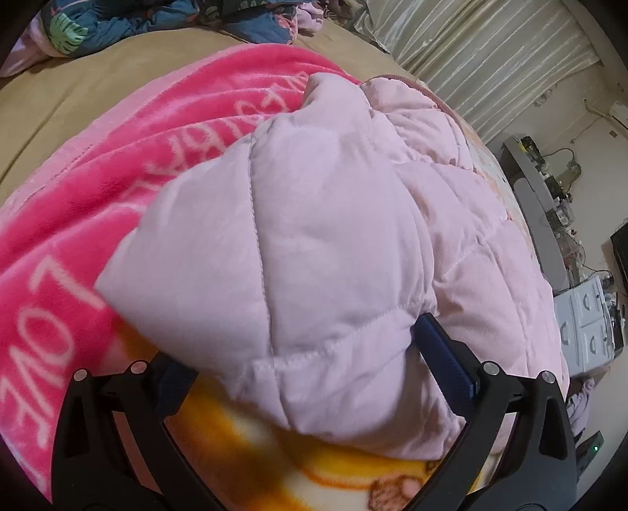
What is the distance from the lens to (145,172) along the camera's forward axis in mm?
135

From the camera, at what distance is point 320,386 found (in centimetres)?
7.4

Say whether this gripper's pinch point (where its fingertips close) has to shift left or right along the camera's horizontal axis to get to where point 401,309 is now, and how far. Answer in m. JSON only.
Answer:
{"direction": "right", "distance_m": 0.036}

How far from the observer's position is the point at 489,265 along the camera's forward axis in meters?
0.112

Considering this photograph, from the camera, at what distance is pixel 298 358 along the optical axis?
0.240ft

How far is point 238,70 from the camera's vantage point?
9.56 inches

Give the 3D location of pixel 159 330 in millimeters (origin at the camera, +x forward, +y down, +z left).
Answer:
(62, 25, 49)

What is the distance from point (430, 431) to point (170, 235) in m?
0.137

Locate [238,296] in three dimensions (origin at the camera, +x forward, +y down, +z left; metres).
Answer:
(0.067, 0.013, 0.022)

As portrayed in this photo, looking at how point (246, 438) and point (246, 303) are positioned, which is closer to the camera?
point (246, 303)

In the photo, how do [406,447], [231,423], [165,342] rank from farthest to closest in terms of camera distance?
1. [231,423]
2. [406,447]
3. [165,342]

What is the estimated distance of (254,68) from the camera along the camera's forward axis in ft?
0.846

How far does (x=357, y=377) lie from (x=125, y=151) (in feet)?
0.648

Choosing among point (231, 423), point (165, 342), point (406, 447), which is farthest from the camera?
point (231, 423)

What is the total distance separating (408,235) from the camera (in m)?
0.092

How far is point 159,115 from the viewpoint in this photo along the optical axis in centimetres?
17.1

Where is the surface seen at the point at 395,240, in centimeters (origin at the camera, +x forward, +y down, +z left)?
(8.9, -0.4, -3.1)

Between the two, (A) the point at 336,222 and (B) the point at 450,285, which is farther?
(B) the point at 450,285

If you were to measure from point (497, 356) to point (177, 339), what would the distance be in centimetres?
13.7

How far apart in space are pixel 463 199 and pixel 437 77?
2.496 m

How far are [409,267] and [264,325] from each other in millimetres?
60

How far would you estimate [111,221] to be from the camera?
0.109 meters

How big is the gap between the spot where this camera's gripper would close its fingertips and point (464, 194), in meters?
0.124

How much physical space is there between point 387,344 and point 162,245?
89 mm

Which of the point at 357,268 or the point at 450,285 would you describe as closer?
the point at 357,268

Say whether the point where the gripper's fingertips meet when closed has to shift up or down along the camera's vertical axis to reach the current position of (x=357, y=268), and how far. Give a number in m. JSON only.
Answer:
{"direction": "up", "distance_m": 0.029}

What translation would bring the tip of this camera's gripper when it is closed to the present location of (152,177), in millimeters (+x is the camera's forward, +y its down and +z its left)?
(9, -87, 115)
